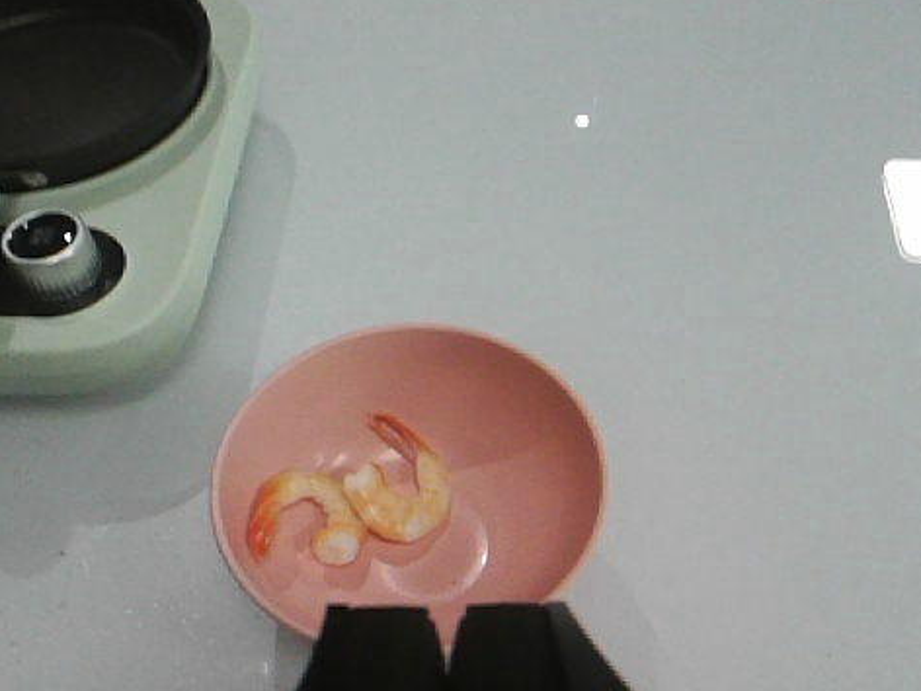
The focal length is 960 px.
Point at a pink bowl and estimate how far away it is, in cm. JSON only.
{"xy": [516, 436], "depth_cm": 37.0}
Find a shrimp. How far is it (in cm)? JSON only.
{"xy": [399, 518], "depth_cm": 36.5}
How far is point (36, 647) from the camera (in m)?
0.357
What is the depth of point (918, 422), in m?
0.403
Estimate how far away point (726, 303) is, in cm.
44.7
